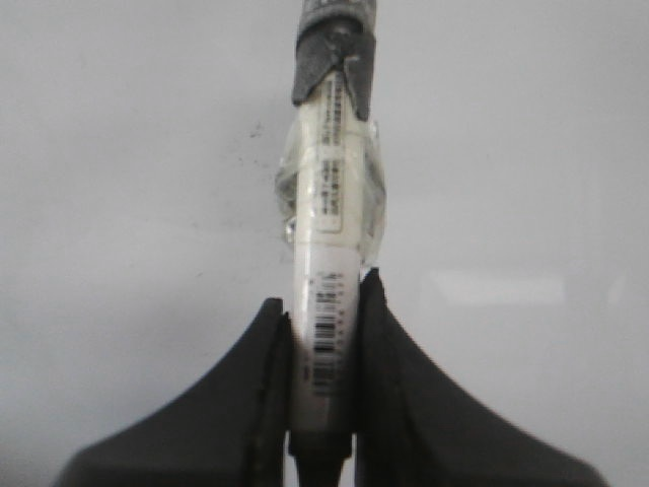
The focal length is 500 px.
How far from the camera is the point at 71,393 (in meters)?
0.286

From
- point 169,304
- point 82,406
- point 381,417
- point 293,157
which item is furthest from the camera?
point 82,406

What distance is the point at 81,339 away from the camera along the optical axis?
27.7 centimetres

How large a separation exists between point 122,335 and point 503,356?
8.22 inches

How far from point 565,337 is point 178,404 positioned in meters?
0.243

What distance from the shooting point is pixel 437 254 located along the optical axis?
24.3cm

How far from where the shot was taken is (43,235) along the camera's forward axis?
251 mm

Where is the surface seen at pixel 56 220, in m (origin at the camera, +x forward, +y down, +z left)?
(0.246, 0.000, 0.132)

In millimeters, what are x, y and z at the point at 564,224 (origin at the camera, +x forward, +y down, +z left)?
(233, 2, -111)

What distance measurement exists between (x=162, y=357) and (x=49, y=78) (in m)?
0.153

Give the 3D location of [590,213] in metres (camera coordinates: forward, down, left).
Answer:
(0.229, -0.003, -0.121)

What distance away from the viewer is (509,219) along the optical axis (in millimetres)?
233

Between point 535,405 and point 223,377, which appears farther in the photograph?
point 535,405

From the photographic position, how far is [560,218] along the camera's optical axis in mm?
231

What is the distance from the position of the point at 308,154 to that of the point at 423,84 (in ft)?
0.355

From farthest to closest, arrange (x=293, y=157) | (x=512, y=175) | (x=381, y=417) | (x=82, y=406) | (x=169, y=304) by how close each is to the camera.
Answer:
1. (x=82, y=406)
2. (x=169, y=304)
3. (x=512, y=175)
4. (x=293, y=157)
5. (x=381, y=417)

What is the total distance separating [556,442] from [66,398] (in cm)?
28.7

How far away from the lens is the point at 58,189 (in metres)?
0.237

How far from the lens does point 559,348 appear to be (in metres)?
0.267

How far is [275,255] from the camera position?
0.818 ft

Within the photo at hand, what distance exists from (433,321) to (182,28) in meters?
0.184

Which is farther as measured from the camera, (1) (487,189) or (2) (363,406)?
(1) (487,189)

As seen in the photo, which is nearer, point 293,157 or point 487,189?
point 293,157
